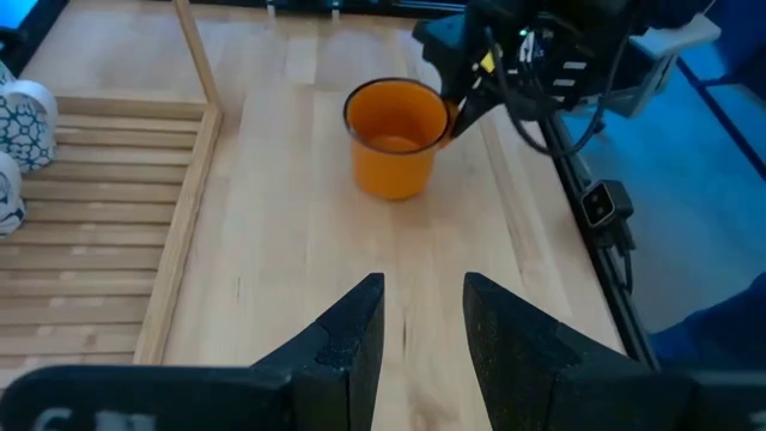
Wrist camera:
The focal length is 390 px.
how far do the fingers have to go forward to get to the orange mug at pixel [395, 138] 395 mm.
